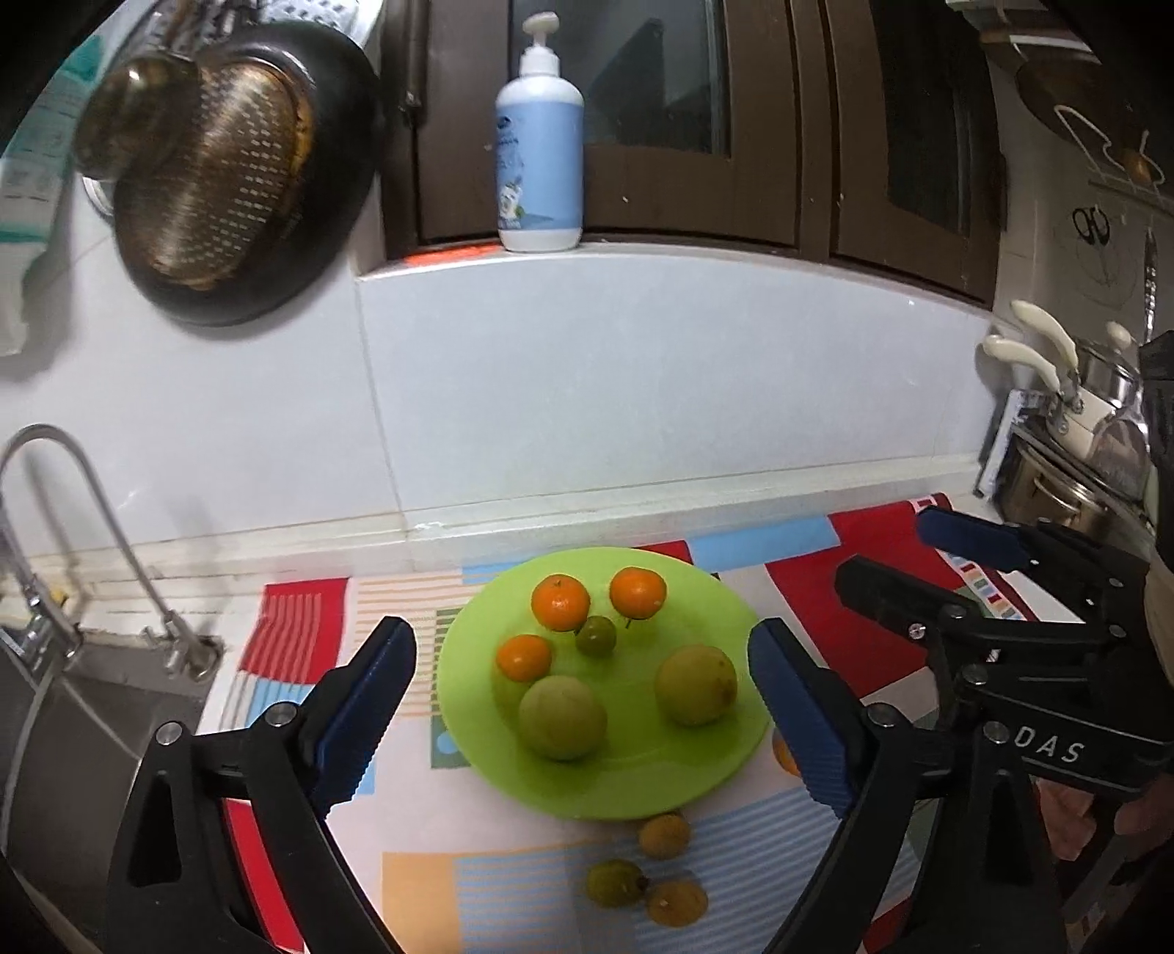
Suppose a sound pulse were emitted from the camera. Which would it hit sooner, the brown fruit at (666, 836) or the orange at (560, 601)?
the brown fruit
With depth measured from the camera, does `depth(the orange at (560, 601)) > depth(the brown fruit at (666, 836))` hold?
yes
